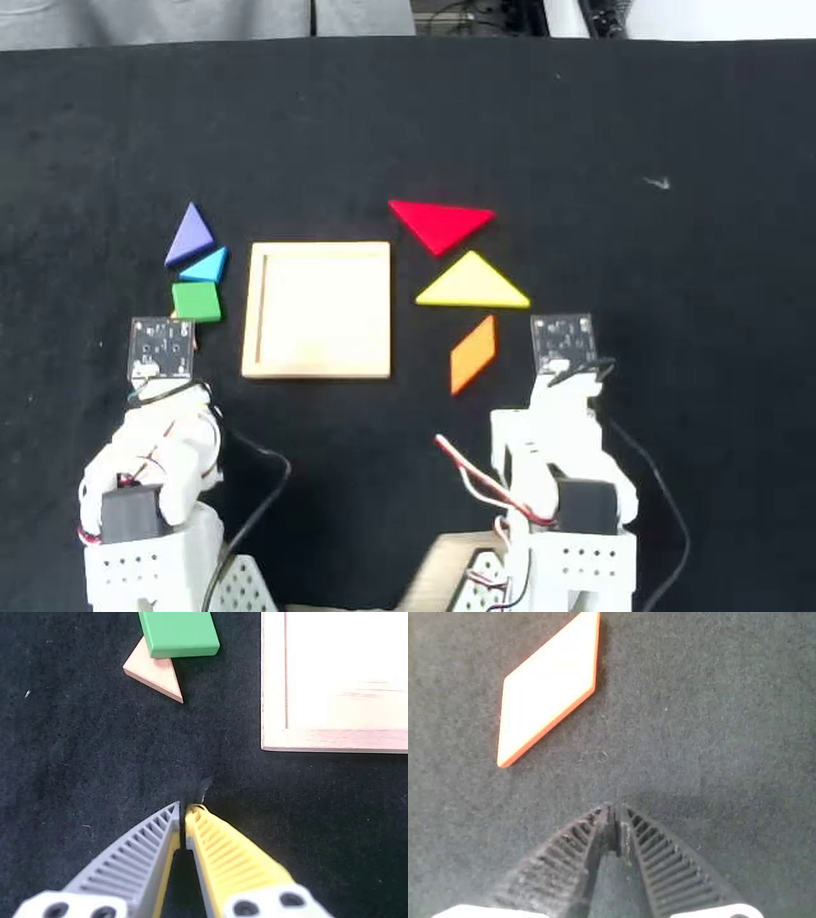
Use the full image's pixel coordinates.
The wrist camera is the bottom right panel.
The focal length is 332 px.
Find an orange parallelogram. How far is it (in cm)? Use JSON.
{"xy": [550, 681], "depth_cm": 13.3}
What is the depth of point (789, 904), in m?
0.130
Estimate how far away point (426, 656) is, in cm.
13.6
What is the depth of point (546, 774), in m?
0.135
